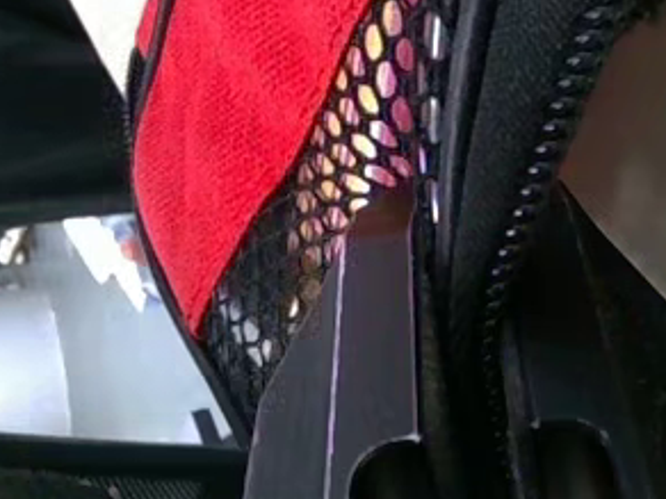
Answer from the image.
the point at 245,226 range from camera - 0.150 m
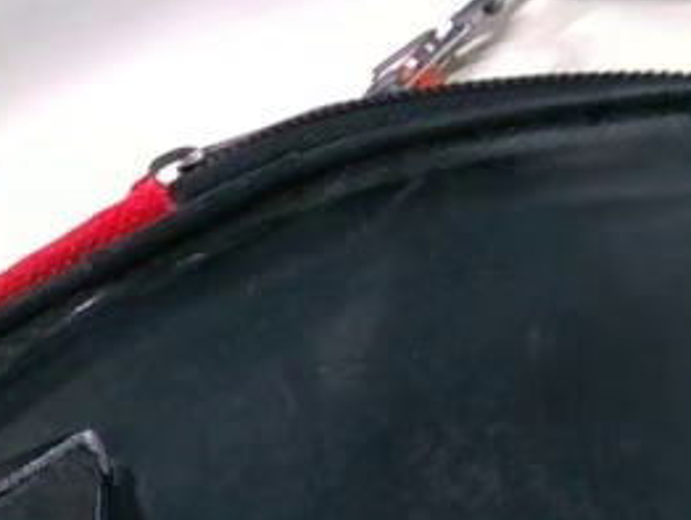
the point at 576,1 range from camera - 0.150 m
